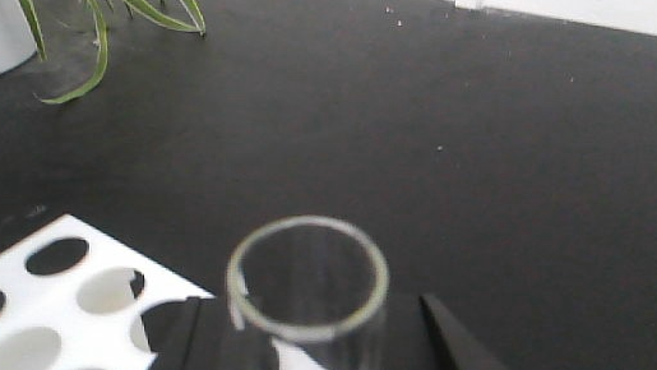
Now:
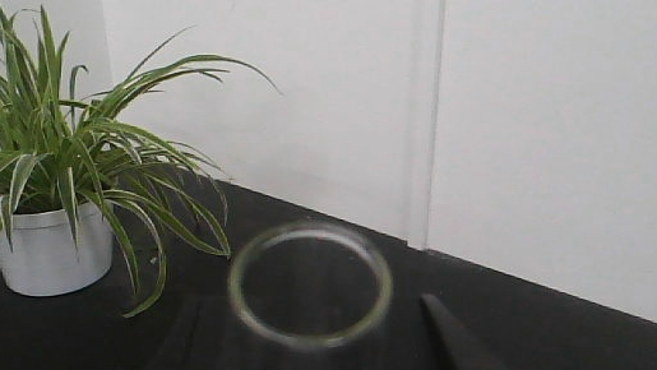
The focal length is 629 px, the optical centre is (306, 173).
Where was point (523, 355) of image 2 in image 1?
[651, 121]
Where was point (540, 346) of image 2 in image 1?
out of view
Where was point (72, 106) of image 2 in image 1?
out of view
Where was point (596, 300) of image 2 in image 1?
out of view
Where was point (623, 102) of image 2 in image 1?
out of view
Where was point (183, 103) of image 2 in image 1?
out of view
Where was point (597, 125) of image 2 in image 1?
out of view
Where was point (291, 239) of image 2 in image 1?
on the gripper
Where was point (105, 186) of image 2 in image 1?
out of view
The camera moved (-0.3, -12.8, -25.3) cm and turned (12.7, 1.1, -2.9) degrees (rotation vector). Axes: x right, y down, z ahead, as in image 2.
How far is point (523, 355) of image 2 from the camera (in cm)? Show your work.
Match in image 1: (651, 121)
Lens distortion: small
With the camera's turn undone = (651, 121) rotated by (-12.7, -1.1, 2.9) degrees = (637, 278)
Disparity in x = 637 - 523 = 114 px
Pixels from centre = 637 - 306 = 331 px
Depth = (focal length * move right - pixels from centre * move ahead) / disparity = (629 * (-0.3) - 331 * (-25.3)) / 114 = (-188.7 - (-8374.3)) / 114 = 8185.6 / 114 = 71.8 cm
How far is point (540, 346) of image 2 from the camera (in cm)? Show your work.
Match in image 1: out of view, so can't triangulate
Depth by eye: about 74.0 cm
